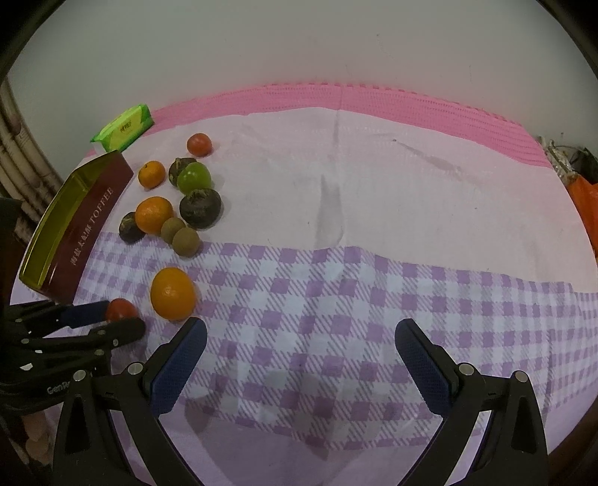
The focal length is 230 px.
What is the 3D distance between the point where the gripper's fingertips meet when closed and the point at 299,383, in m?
0.047

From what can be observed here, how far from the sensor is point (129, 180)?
0.271 meters

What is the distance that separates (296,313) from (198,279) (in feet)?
0.282

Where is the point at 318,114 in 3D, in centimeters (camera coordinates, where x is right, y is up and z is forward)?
(2.6, 20.2, 29.0)

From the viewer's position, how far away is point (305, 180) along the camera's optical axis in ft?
0.722

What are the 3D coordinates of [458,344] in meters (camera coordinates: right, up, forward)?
(0.116, -0.067, 0.130)

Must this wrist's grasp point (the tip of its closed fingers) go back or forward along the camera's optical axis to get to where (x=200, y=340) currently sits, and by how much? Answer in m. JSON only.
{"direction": "back", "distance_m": 0.031}

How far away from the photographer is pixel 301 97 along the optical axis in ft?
1.121

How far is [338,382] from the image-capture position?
0.390 ft

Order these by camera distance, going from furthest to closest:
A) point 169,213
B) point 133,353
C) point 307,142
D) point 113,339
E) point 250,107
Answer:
point 250,107, point 307,142, point 169,213, point 133,353, point 113,339

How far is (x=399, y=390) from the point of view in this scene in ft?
0.386

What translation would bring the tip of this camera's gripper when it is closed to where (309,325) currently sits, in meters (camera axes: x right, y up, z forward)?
(0.005, -0.012, 0.020)

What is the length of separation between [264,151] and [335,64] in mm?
282

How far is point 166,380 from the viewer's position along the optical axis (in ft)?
0.209

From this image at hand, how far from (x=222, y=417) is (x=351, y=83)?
0.536 m

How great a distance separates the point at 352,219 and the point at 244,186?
0.114m

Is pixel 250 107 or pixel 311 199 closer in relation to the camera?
pixel 311 199

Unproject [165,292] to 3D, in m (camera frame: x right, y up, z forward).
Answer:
(-0.093, -0.027, 0.138)

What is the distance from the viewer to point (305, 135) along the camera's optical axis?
26.5cm

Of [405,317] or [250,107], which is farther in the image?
[250,107]

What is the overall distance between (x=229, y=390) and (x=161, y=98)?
64.6 cm

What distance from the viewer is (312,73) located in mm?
357

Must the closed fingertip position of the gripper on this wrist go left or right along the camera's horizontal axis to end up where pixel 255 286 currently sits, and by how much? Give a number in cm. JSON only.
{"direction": "left", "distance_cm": 3.5}

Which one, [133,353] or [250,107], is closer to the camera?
[133,353]

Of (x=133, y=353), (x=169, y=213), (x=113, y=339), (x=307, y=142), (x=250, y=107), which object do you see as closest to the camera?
(x=113, y=339)

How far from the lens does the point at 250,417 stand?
120 millimetres

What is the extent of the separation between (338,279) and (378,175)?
127 mm
